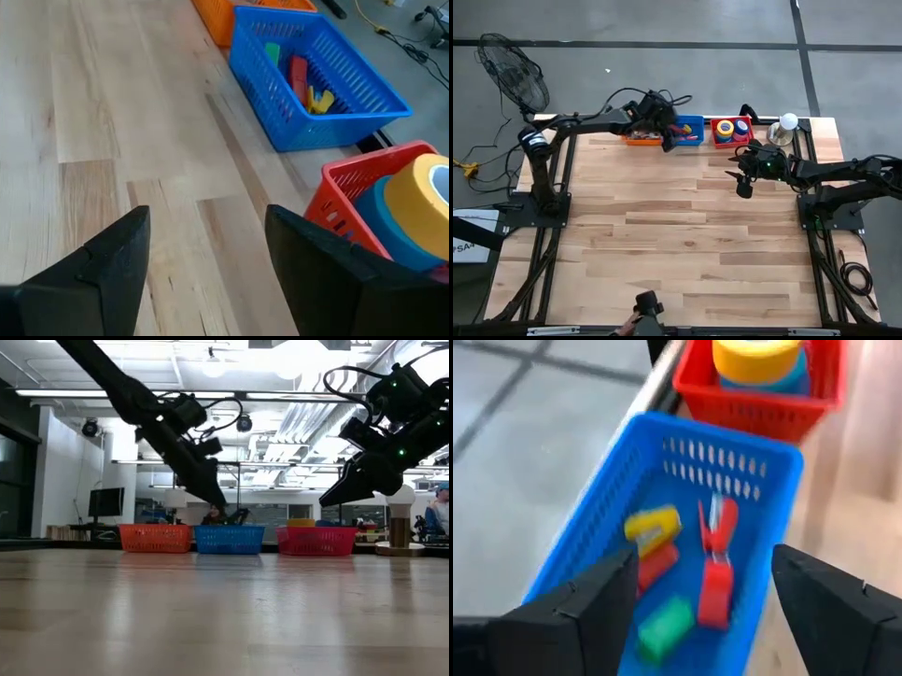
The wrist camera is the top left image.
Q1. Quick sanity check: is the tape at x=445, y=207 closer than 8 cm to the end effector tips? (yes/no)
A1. No.

